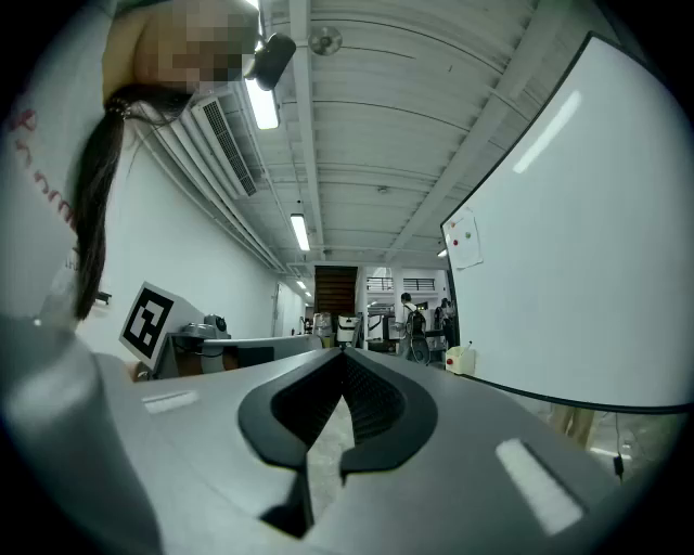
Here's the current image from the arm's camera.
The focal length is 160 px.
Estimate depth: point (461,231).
Roughly 0.66 m
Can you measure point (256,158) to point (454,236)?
Roughly 1.85 m
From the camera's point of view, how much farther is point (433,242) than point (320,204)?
Roughly 1.08 m
